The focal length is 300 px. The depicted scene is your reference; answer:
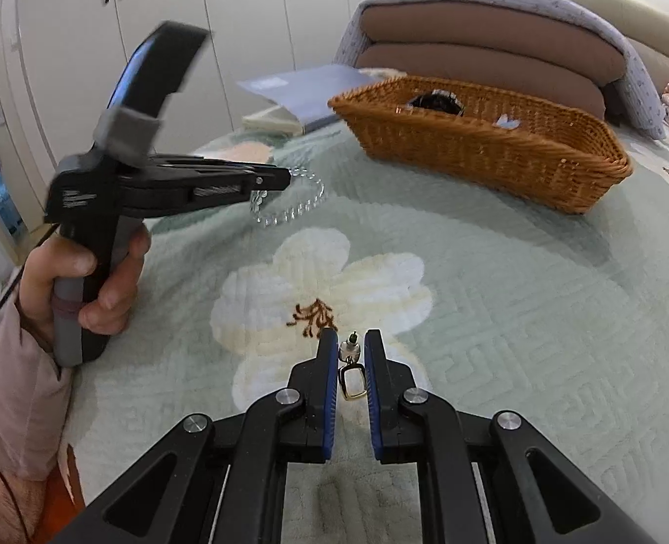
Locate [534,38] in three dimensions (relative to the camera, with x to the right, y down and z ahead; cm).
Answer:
(39.9, -47.1, 37.0)

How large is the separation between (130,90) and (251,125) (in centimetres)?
39.2

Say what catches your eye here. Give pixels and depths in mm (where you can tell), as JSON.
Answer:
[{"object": "gold rectangular drop", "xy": [352, 376]}, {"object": "wicker basket", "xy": [490, 154], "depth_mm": 205}, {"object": "bracelet", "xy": [298, 201]}]

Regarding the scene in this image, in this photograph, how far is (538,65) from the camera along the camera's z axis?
40.4 centimetres

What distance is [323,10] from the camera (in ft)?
3.67

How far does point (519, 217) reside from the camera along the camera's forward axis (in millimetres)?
201

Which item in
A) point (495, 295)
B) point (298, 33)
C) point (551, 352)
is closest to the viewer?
point (551, 352)

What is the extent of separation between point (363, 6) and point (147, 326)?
787 millimetres

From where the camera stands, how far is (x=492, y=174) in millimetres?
223

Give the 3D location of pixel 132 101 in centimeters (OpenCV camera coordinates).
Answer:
(-10.1, -8.2, 10.7)

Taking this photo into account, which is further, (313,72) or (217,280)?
(313,72)

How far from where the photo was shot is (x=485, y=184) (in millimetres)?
237

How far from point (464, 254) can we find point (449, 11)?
0.62m

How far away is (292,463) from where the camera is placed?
11.1 centimetres

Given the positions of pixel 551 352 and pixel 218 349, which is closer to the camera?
pixel 551 352

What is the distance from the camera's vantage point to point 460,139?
21.1 cm

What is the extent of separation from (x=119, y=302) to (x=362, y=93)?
1.012 feet

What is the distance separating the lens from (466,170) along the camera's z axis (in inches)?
9.37
